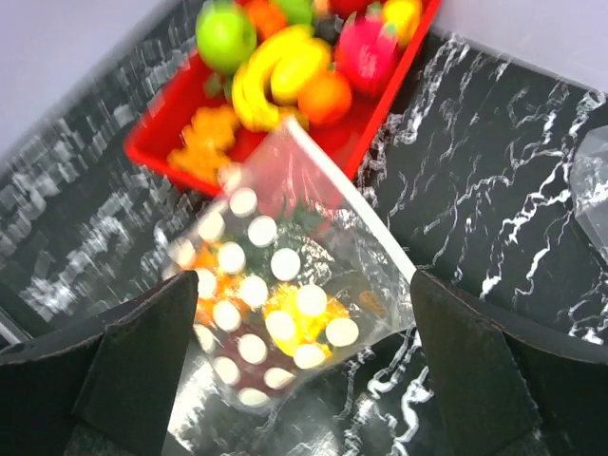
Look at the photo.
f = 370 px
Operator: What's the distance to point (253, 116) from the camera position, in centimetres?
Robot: 51.7 centimetres
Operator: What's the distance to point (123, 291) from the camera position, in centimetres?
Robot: 49.6 centimetres
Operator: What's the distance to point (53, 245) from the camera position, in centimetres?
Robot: 53.1 centimetres
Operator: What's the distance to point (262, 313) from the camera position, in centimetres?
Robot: 35.6 centimetres
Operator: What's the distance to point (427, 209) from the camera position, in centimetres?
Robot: 49.6 centimetres
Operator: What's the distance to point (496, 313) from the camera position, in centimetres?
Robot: 9.9 centimetres
